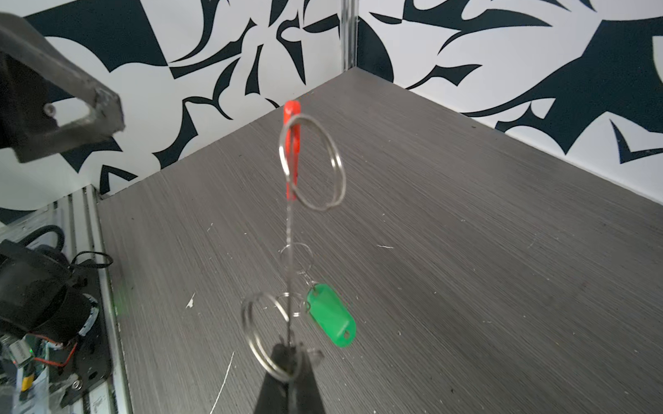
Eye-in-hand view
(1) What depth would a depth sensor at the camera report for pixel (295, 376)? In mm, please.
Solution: ~77 millimeters
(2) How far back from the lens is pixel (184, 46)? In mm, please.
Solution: ~527 millimeters
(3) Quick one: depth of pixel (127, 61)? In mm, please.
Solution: ~473 millimeters
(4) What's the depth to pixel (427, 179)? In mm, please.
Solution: ~508 millimeters
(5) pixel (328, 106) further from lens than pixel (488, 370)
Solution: yes
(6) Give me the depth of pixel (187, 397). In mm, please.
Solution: ~308 millimeters
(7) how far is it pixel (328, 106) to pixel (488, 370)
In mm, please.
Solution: ~548 millimeters
